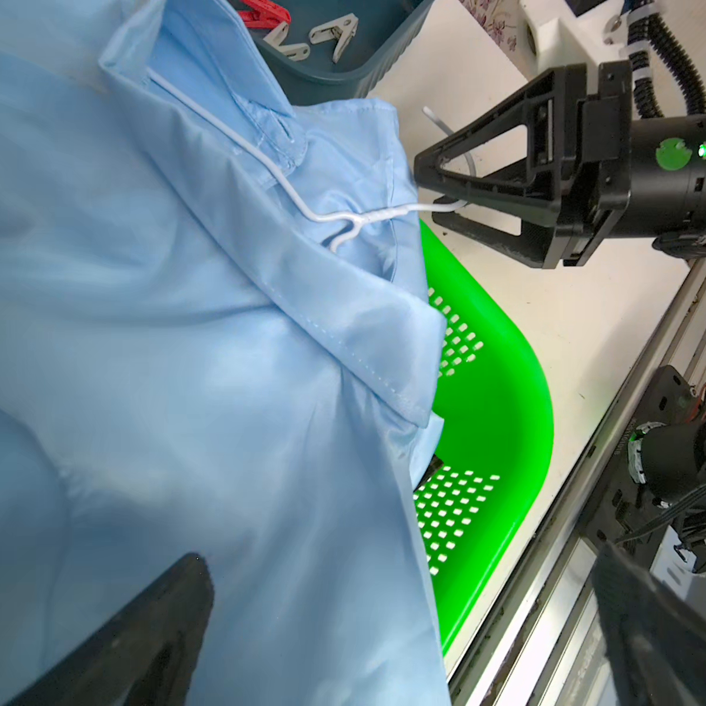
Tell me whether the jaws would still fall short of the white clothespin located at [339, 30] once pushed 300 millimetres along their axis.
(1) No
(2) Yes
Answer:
(2)
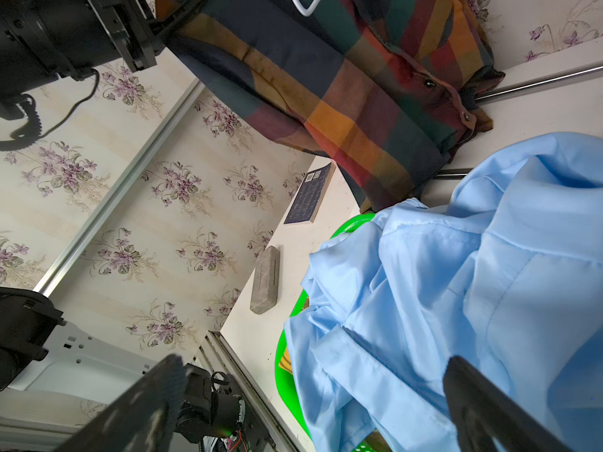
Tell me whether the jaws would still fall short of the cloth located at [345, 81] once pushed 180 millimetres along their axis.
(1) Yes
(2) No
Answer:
(1)
